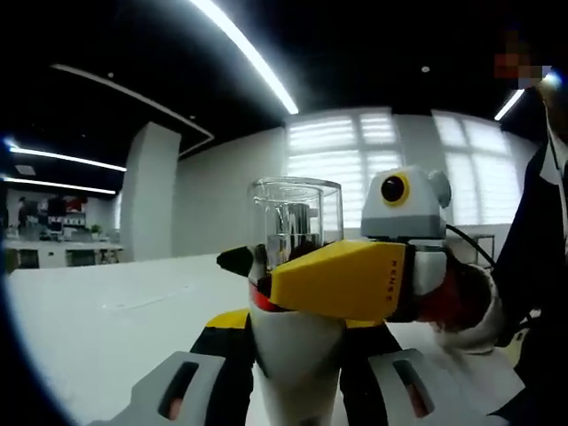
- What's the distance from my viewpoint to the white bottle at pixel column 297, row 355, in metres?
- 0.067 metres
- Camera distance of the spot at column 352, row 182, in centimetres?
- 237.9 centimetres
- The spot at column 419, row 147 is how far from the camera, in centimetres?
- 200.6 centimetres
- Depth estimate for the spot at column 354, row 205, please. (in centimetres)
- 235.9 centimetres
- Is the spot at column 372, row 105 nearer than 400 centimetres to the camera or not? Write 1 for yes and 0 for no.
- 1
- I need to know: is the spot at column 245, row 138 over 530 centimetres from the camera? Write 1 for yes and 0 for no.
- 0
